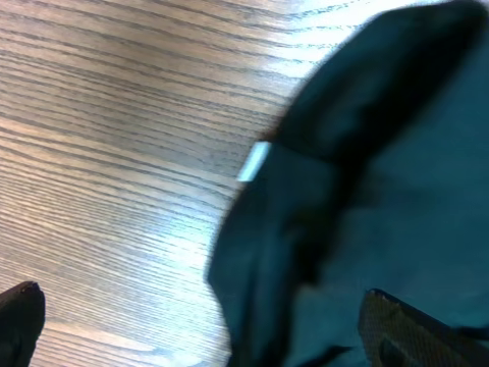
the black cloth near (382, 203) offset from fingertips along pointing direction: 9.3 cm
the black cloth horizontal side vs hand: Right
